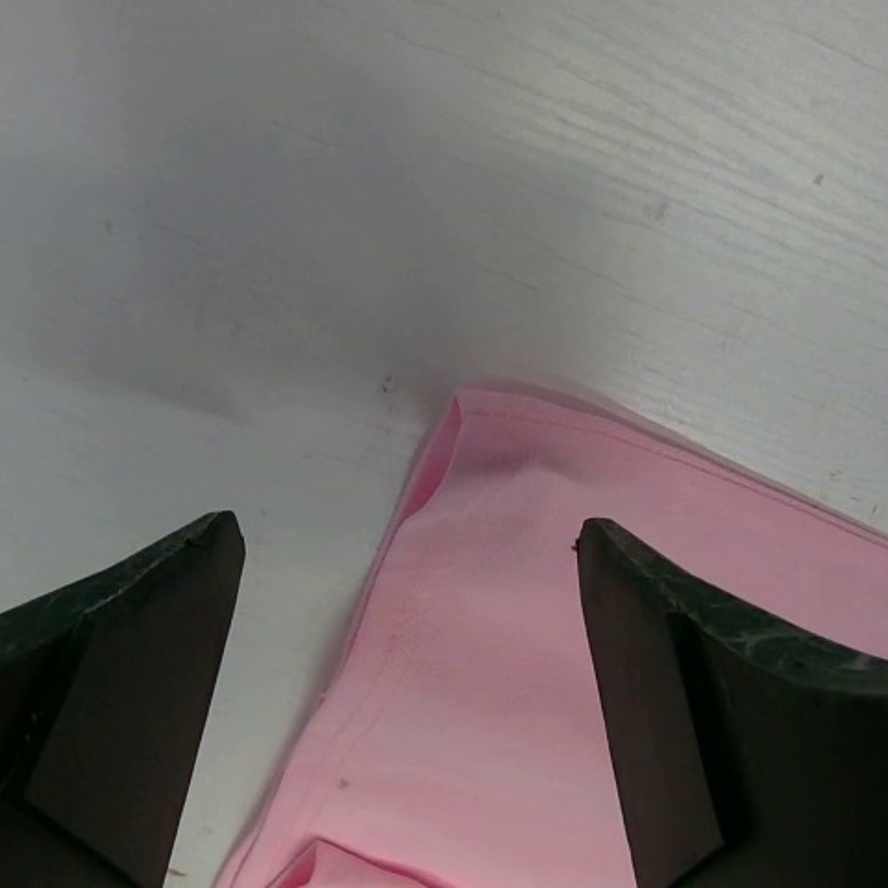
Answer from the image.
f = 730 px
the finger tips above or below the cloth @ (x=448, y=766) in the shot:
above
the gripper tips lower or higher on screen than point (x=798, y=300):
lower
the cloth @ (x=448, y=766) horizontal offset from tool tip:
right by 0.4 inches
